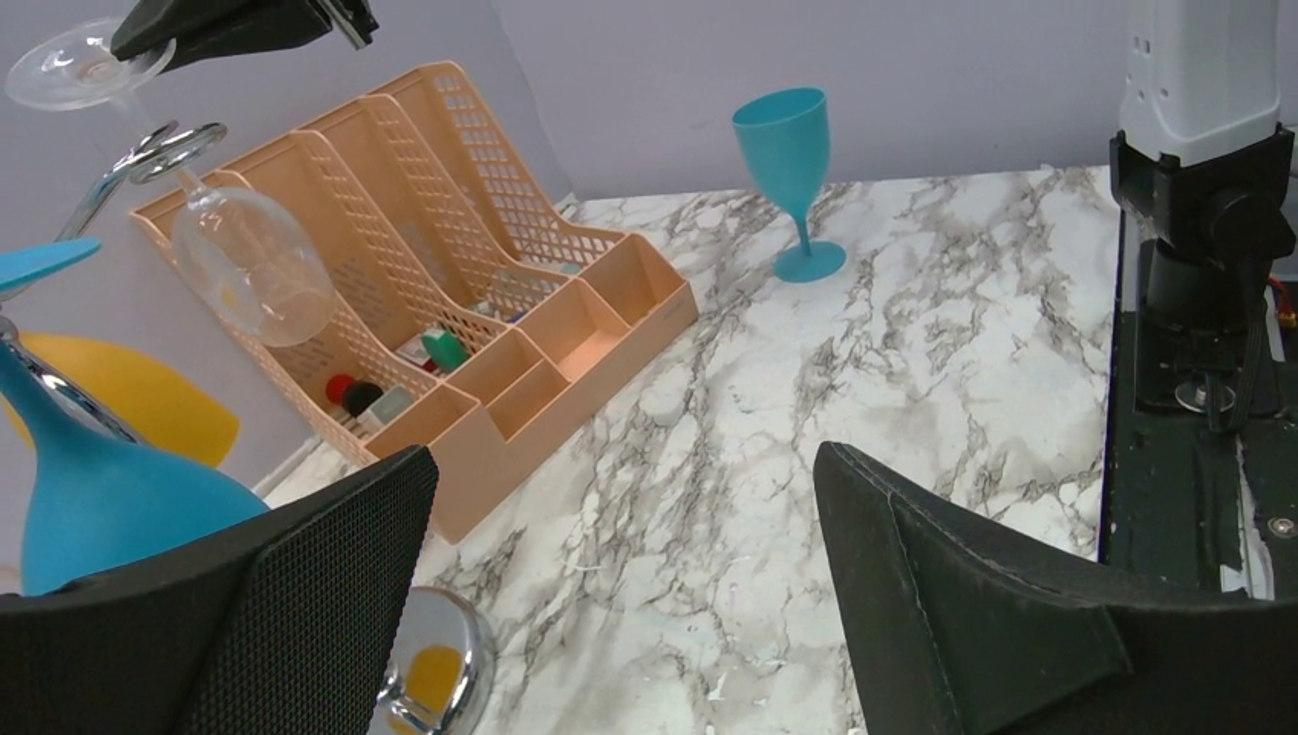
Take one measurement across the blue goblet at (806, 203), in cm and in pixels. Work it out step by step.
Physical span ≈ 18.4 cm
Edge pixels: (774, 92), (827, 276)
Span in pixels = √((827 - 774)² + (276 - 92)²) = 191 px
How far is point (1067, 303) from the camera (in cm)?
52.6
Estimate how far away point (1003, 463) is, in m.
0.43
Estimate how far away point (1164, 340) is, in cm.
45.4
